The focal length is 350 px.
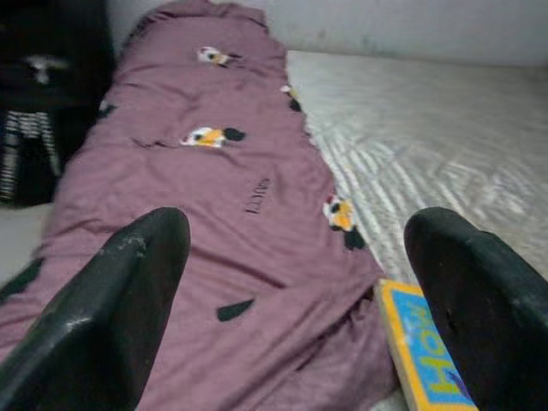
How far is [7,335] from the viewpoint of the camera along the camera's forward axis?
1.213 feet

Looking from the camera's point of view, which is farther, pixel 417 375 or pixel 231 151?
pixel 231 151

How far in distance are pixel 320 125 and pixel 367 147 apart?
0.134 metres

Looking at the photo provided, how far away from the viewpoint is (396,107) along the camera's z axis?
994mm

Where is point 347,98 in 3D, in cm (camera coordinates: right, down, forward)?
(20.5, -32.2, 100.9)

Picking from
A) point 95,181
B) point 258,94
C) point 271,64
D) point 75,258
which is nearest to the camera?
point 75,258

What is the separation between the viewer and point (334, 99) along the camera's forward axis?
3.238 feet

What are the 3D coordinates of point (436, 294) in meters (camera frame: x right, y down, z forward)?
(0.039, 0.022, 0.086)

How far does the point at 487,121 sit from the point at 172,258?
1.144m

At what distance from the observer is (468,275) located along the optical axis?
7.0 centimetres

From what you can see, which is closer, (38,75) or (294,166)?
(294,166)

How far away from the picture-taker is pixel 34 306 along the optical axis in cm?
39.0

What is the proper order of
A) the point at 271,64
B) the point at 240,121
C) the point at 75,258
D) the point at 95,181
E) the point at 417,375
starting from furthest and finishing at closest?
the point at 271,64
the point at 240,121
the point at 95,181
the point at 75,258
the point at 417,375

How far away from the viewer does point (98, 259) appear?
67 mm

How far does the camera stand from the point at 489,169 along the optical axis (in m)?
0.786

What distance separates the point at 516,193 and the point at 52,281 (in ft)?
2.744

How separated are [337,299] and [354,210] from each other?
0.846ft

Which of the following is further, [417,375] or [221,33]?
[221,33]

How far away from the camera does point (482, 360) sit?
0.223ft

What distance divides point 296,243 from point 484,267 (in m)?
0.430

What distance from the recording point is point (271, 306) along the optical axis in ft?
1.242

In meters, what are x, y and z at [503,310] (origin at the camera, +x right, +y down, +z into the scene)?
(0.040, 0.018, 0.060)

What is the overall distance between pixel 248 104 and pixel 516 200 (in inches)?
24.38
